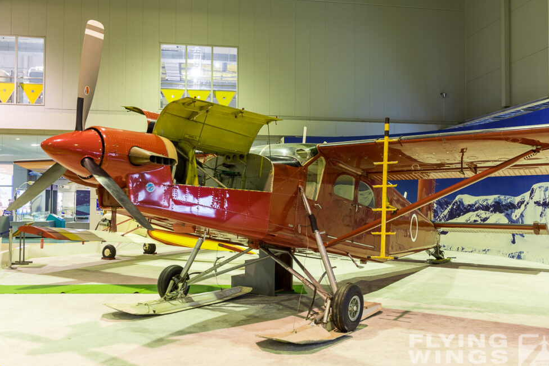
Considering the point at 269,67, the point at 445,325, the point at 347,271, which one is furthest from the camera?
the point at 269,67

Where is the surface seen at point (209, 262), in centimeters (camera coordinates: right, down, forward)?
(-189, 230, 1204)

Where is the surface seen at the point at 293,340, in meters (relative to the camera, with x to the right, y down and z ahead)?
(0.21, 1.67, 4.39)

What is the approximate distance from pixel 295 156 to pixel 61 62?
14.4 meters

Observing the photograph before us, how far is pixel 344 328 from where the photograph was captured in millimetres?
4955

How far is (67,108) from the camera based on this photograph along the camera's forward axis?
16.2 meters

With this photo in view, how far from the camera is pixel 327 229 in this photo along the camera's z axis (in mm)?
6088

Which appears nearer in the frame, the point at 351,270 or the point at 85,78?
the point at 85,78

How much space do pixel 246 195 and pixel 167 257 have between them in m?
9.57

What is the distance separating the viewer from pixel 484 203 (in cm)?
1449

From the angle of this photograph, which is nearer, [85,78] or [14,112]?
[85,78]

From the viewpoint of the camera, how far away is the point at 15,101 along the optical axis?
52.2 feet

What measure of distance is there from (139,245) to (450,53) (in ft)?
50.7

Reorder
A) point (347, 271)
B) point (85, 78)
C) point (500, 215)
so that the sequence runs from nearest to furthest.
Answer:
point (85, 78)
point (347, 271)
point (500, 215)

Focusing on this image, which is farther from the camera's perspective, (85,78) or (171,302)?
(171,302)

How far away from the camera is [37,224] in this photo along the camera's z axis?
52.1 ft

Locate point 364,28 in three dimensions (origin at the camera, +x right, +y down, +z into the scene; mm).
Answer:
(3822, -6588, 17758)

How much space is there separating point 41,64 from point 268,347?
16164 millimetres

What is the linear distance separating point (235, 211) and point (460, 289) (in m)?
5.46

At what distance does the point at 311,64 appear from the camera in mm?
17307

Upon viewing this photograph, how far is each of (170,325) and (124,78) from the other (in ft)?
44.2

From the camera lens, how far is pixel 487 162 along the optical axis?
642 cm

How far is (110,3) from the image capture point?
54.7 ft
